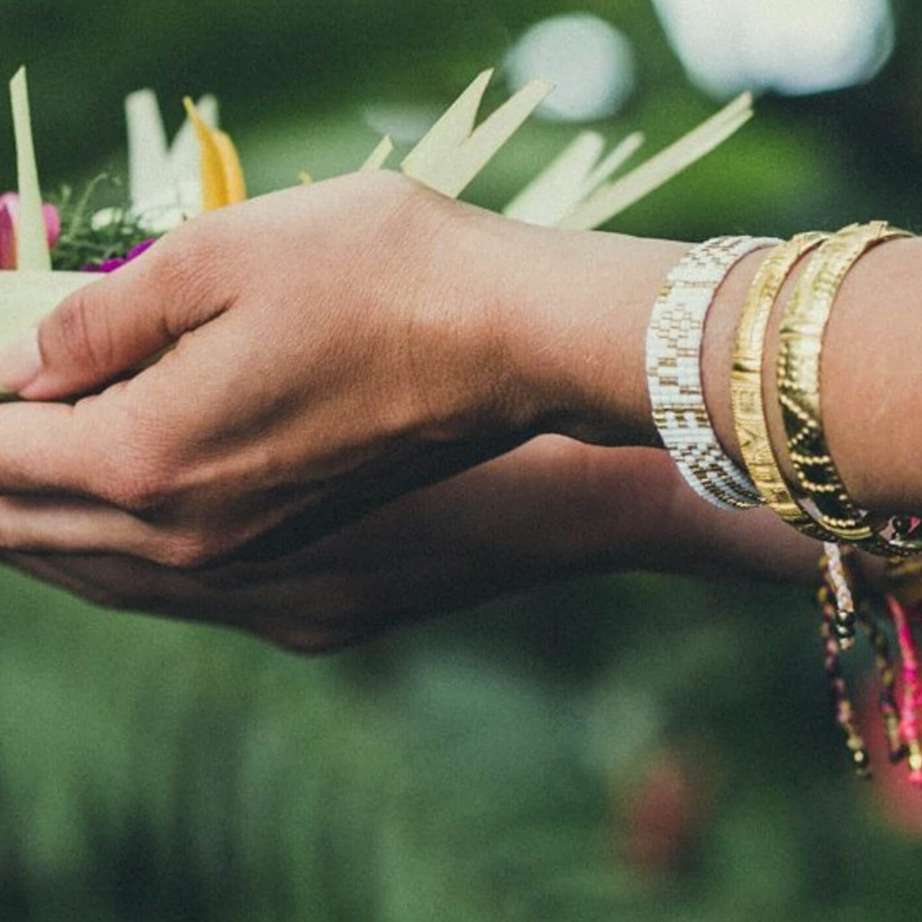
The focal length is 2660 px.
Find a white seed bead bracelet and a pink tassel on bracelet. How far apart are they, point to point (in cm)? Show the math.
White seed bead bracelet: at (685, 372), depth ~ 57.6 cm
Pink tassel on bracelet: at (888, 674), depth ~ 68.2 cm
Offset in the image plane ~ 10.5 cm
Depth offset = 68.2 - 57.6 = 10.6 cm
Straight-line distance = sqrt(offset in the image plane**2 + depth offset**2) = sqrt(10.5**2 + 10.6**2) = 14.9 cm
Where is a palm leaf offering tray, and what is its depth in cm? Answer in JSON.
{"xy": [63, 236], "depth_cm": 71.1}
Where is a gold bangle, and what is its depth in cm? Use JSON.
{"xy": [805, 384], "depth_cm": 56.0}
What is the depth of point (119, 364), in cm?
63.4
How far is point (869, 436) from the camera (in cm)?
55.5
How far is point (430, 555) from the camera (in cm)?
71.8
